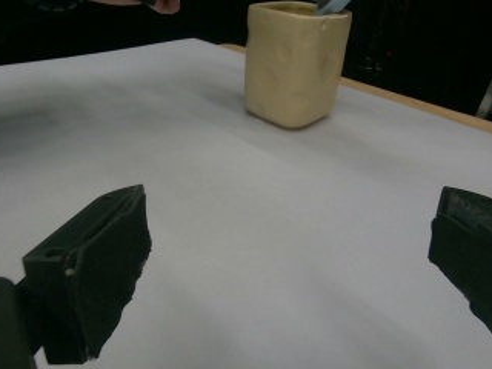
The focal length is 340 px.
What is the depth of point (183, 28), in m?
0.81
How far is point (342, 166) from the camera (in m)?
0.30
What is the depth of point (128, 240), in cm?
8.0
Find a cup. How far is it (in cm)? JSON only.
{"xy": [297, 42], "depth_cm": 30.0}
